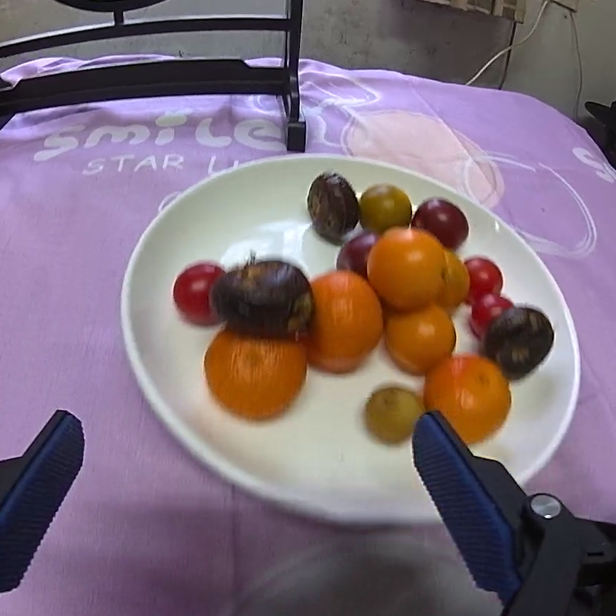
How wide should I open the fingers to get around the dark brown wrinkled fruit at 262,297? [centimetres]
4.1 centimetres
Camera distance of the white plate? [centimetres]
18.1 centimetres
